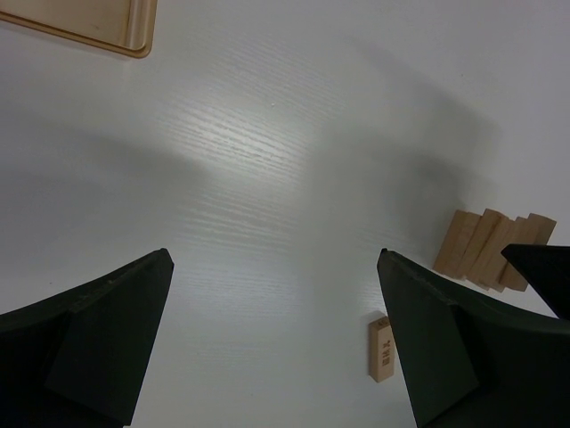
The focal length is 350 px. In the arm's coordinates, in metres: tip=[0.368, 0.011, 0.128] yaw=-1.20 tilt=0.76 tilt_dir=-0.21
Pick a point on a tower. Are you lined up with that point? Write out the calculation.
Tower: at (485, 250)
Where the gripper would land if lowered straight down: (201, 203)
Offset right in the image ≈ 0.275 m
Offset up in the image ≈ -0.070 m
Image right, in the arm's axes = (cos(yaw), sin(yaw)) = (cos(-1.20), sin(-1.20)) = (0.362, -0.932)
Image up, in the arm's axes = (-sin(yaw), cos(yaw)) = (0.932, 0.362)
Move = offset right * image right + offset up * image up = 0.275 * (0.362, -0.932) + (-0.070) * (0.932, 0.362) = (0.034, -0.282) m
Goal = tip + move = (0.368, 0.011) + (0.034, -0.282) = (0.402, -0.271) m
Length of the move = sqrt(0.034^2 + (-0.282)^2) = 0.284 m
Lined up (within 0.02 m)? 0.284 >= 0.02, so no
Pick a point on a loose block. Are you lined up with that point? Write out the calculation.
Loose block: at (381, 349)
Where the gripper would land if lowered straight down: (201, 203)
Offset right in the image ≈ 0.184 m
Offset up in the image ≈ -0.184 m
Image right, in the arm's axes = (cos(yaw), sin(yaw)) = (cos(-1.20), sin(-1.20)) = (0.362, -0.932)
Image up, in the arm's axes = (-sin(yaw), cos(yaw)) = (0.932, 0.362)
Move = offset right * image right + offset up * image up = 0.184 * (0.362, -0.932) + (-0.184) * (0.932, 0.362) = (-0.105, -0.238) m
Goal = tip + move = (0.368, 0.011) + (-0.105, -0.238) = (0.263, -0.227) m
Length of the move = sqrt((-0.105)^2 + (-0.238)^2) = 0.260 m
Lined up (within 0.02 m)? 0.260 >= 0.02, so no
